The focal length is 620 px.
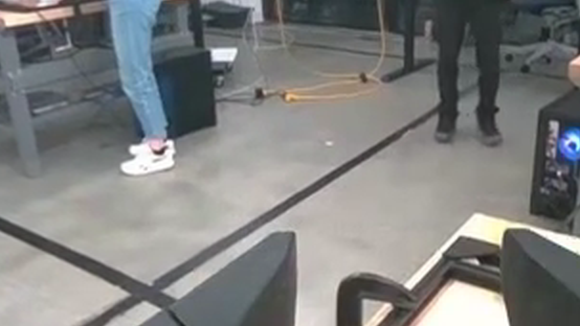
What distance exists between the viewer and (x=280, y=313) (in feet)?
0.292

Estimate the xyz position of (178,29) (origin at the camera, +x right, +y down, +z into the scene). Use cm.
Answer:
(-73.7, -90.0, 424.9)

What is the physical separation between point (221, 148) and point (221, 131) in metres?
0.281

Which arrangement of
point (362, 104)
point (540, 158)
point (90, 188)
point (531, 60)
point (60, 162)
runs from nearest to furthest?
point (540, 158) < point (90, 188) < point (60, 162) < point (362, 104) < point (531, 60)

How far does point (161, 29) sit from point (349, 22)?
6.630 feet

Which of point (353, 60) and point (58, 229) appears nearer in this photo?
point (58, 229)

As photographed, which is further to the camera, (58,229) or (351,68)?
(351,68)

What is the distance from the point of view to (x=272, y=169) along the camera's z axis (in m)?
3.450

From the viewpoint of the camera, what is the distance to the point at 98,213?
3.077 metres

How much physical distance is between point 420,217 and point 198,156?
4.751ft

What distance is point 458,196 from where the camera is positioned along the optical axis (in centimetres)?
300.3

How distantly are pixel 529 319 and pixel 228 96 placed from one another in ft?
15.337

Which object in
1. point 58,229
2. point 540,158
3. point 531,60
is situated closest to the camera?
point 540,158

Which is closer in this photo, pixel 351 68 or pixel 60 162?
pixel 60 162

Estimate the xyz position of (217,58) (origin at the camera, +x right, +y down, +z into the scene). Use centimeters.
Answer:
(-56.2, -82.8, 496.5)

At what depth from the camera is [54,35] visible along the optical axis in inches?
140.34

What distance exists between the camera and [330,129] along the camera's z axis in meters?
3.991

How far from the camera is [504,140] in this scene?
3.649 metres

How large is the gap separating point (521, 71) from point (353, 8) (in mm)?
1594

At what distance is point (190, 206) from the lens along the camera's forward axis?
3108 millimetres

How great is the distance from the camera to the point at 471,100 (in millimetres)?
4265

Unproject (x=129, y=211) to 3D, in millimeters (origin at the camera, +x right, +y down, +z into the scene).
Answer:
(-764, 232, 3081)

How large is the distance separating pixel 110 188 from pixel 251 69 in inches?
86.88
